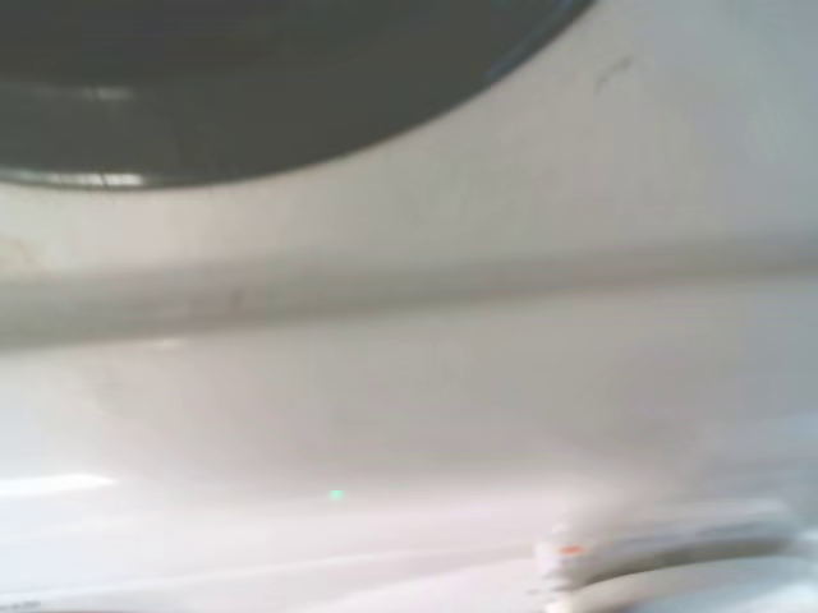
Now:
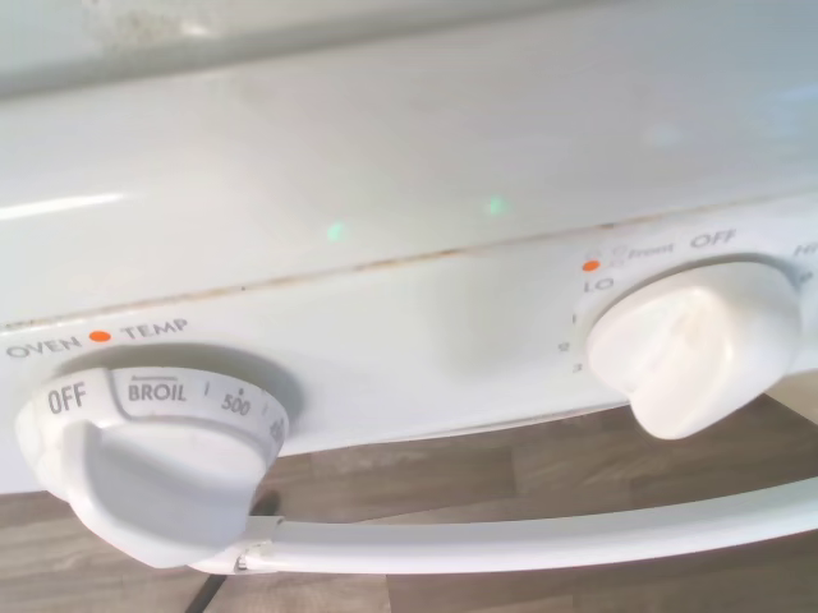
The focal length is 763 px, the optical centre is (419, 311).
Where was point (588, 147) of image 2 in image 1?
[575, 470]
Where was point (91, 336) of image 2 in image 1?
out of view
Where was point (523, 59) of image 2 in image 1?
[494, 361]
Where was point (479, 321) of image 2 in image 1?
[427, 587]
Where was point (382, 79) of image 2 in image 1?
[298, 378]
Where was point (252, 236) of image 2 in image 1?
[114, 548]
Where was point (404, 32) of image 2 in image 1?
[339, 292]
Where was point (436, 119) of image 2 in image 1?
[369, 433]
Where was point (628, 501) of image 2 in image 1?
hidden
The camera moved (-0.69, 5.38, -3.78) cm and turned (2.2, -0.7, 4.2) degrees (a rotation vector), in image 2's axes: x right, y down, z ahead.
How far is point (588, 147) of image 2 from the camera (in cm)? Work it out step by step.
In image 1: (575, 470)
Lens distortion: small
With the camera's turn undone = (575, 470) rotated by (-2.2, 0.7, -4.2) degrees = (599, 489)
Shift in y = 489 - 147 = 342 px
Pixels from centre = 489 - 311 = 178 px
Depth = (focal length * move down - pixels from centre * move ahead) / shift = (763 * 5.38 - 178 * (-3.78)) / 342 = (4104.94 - (-672.84)) / 342 = 4777.78 / 342 = 14.0 cm
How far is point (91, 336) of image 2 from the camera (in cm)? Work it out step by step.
In image 1: out of view, so can't triangulate
Depth ≈ 15.9 cm
